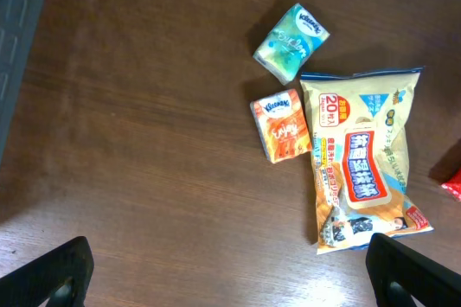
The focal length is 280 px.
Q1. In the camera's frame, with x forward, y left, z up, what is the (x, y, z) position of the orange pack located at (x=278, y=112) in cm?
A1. [31.1, -5.0, 4.3]

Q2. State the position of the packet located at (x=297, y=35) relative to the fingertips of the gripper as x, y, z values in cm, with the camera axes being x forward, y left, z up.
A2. [21.2, -7.2, 16.1]

